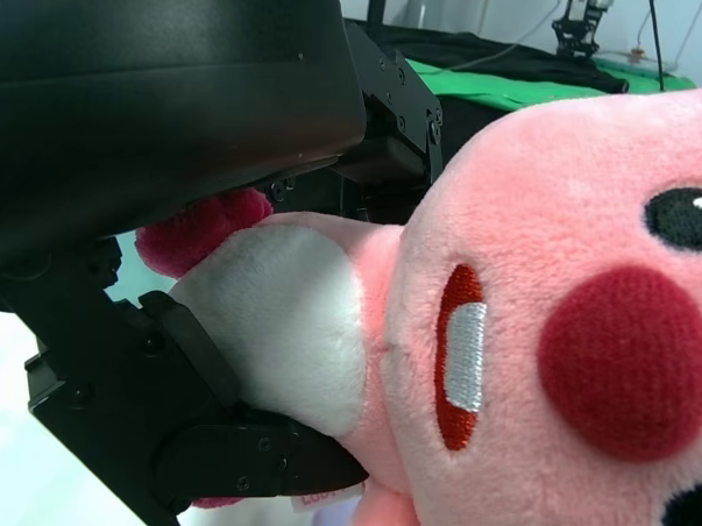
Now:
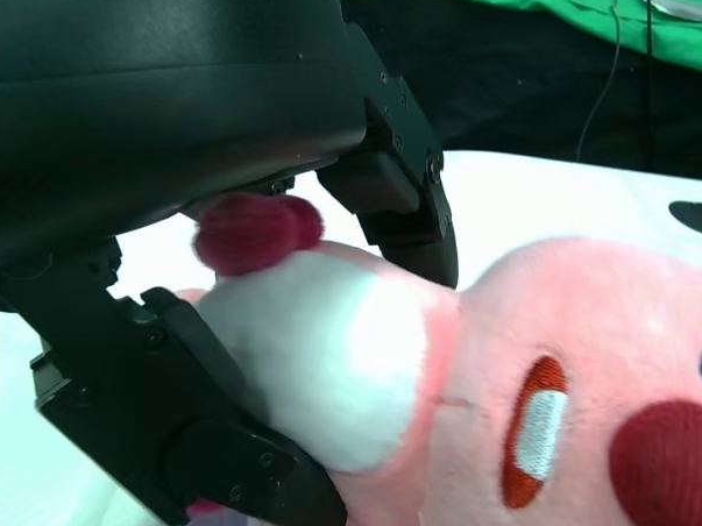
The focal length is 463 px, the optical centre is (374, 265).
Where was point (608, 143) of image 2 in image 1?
hidden
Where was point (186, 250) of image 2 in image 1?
hidden
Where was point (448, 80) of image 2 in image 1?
hidden
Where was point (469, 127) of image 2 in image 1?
hidden
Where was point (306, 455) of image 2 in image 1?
on the gripper
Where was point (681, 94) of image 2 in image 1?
hidden
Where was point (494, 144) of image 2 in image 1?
hidden
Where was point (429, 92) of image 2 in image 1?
hidden
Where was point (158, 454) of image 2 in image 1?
on the gripper
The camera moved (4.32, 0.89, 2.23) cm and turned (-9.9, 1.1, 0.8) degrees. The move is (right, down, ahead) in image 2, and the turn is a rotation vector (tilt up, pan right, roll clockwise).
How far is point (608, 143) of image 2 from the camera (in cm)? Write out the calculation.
Match in image 1: hidden, so can't triangulate
Depth ≈ 72.2 cm
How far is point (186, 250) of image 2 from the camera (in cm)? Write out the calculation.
Match in image 1: hidden, so can't triangulate
Depth ≈ 31.0 cm
